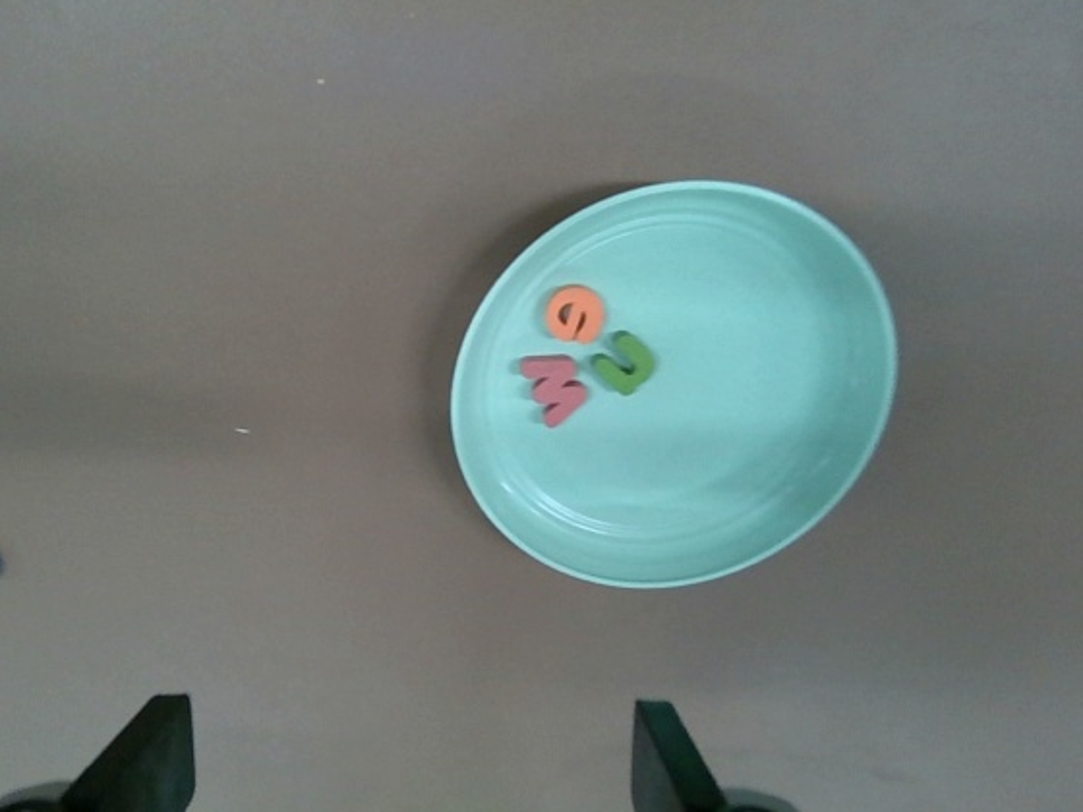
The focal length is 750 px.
**Question:** Depth of the blue plate at (681, 480) from the viewer? Reply in plain English.
**Answer:** 37.9 cm or so.

**Question:** Give me the width of the blue plate at (681, 480), please. Reply in plain English.
**Answer:** About 19.7 cm, judging by the image.

